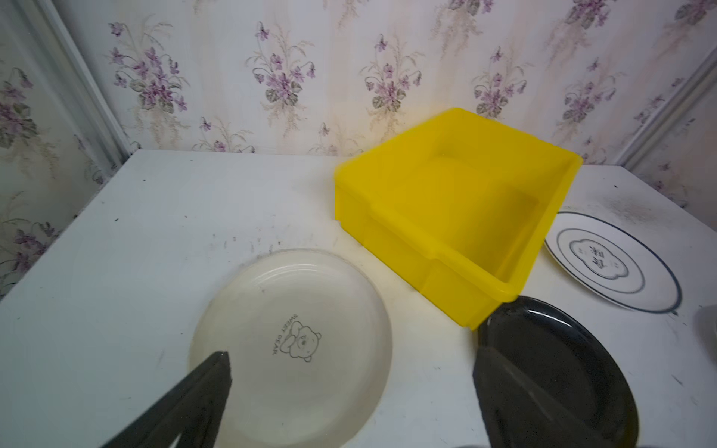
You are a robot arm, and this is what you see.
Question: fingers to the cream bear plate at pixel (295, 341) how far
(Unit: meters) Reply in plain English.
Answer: The gap is 0.202 m.

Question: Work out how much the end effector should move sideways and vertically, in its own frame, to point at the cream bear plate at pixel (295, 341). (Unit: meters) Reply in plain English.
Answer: Move 0.061 m to the left and 0.144 m down.

